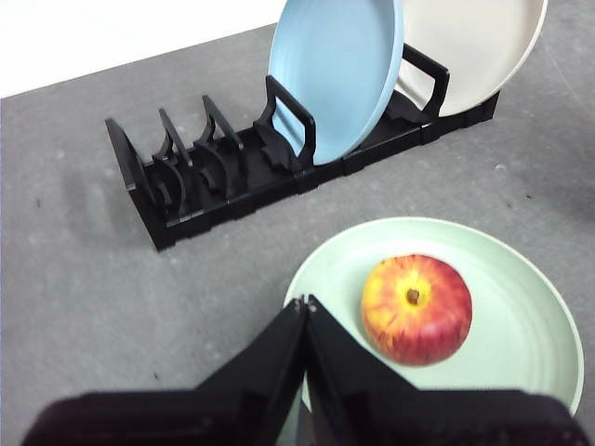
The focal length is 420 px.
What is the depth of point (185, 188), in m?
0.42
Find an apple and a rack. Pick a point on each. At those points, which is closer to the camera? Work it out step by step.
Apple: at (416, 299), depth ≈ 26.7 cm
Rack: at (209, 183), depth ≈ 42.6 cm
Depths: 26.7 < 42.6
Closer: apple
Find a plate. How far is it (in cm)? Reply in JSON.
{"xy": [522, 346], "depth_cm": 29.2}
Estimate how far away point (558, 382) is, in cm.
27.1
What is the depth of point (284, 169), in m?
0.44
